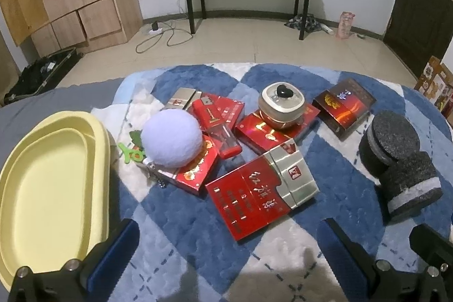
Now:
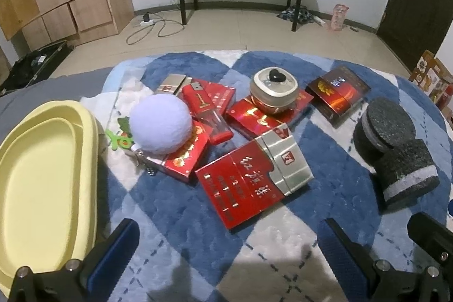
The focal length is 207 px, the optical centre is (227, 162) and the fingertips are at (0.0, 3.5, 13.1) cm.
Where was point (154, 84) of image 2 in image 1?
[165, 97]
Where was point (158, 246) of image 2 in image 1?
[168, 255]
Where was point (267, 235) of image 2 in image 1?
[274, 246]
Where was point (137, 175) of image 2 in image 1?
[149, 187]
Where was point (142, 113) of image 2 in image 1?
[154, 129]
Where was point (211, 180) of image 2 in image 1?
[220, 193]
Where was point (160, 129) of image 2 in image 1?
[171, 144]
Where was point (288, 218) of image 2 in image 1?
[295, 230]
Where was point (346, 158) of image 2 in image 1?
[351, 171]
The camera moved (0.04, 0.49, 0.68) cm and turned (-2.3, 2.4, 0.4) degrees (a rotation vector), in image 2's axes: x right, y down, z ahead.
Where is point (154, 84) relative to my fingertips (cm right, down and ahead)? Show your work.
Same point in image 1: (165, 97)
Lens distortion: too large to triangulate
Depth by eye ≈ 24.2 cm
Right of the camera ≈ -9.4 cm
Down from the camera ≈ -10.0 cm
Offset = (right, down, depth) - fingertips = (-9.4, -10.0, 24.2) - (0.0, 3.5, 13.1) = (-9.4, -13.5, 11.1) cm
Between the fingers? no
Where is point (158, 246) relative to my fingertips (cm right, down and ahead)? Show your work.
Same point in image 1: (168, 255)
Lens distortion: too large to triangulate
Depth by eye ≈ 16.5 cm
Right of the camera ≈ -6.1 cm
Down from the camera ≈ 7.4 cm
Offset = (right, down, depth) - fingertips = (-6.1, 7.4, 16.5) - (0.0, 3.5, 13.1) = (-6.1, 3.9, 3.4) cm
Between the fingers? no
